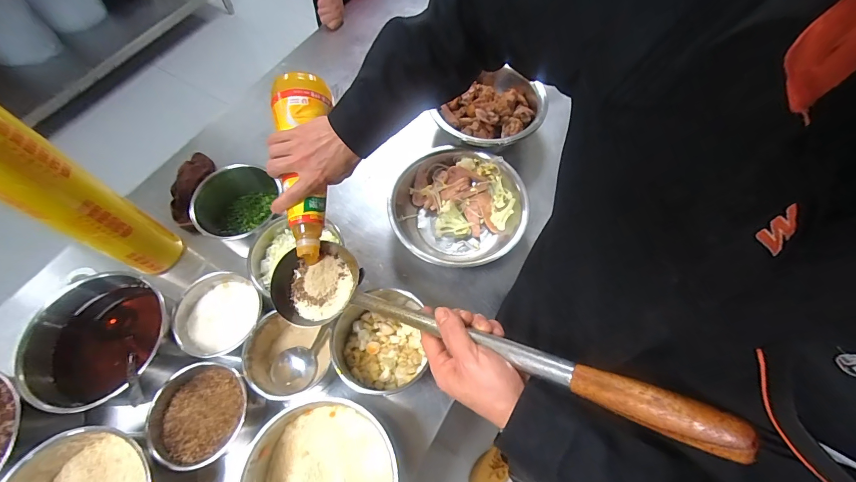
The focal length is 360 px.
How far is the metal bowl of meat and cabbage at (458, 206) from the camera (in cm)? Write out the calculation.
Edge pixels: (387, 206), (529, 206)
Actual size ≈ 27.4 cm
Size in pixels = 529 - 387 = 142 px
Distance = focal length * actual size / size in pixels = 360 * 27.4 / 142 = 69.5 cm
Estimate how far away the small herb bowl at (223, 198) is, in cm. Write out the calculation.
Edge pixels: (193, 193), (280, 193)
Actual size ≈ 16.3 cm
Size in pixels = 280 - 193 = 87 px
Distance = focal length * actual size / size in pixels = 360 * 16.3 / 87 = 67.4 cm
